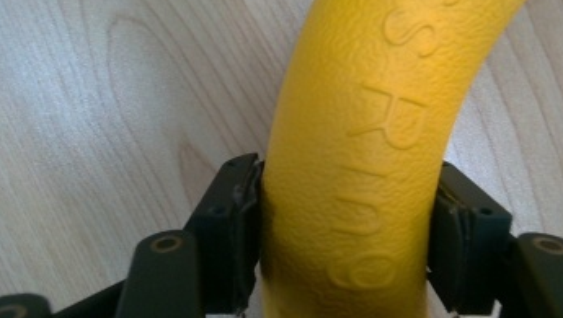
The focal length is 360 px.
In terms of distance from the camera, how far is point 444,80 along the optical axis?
0.199 feet

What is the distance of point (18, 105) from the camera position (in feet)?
0.374

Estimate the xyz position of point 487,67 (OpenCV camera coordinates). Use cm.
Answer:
(6.1, -2.7, 10.2)

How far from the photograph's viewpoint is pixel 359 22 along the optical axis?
0.060 meters

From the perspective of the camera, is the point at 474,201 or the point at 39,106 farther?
the point at 39,106

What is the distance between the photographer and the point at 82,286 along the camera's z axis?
11.8 centimetres

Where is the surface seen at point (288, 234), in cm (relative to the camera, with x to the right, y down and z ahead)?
(0.1, 1.5, 7.1)

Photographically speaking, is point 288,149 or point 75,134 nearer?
point 288,149

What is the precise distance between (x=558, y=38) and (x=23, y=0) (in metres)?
0.160

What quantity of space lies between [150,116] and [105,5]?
3.5cm

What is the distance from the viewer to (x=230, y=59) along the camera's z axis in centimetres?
10.8

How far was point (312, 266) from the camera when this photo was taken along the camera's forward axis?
68 mm

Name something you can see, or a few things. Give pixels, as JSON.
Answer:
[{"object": "yellow ring", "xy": [367, 129]}]

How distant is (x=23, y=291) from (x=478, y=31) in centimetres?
14.7

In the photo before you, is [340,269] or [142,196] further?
[142,196]

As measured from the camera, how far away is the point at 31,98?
4.47 inches

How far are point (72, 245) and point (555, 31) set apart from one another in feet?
0.532

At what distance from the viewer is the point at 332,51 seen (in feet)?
0.203
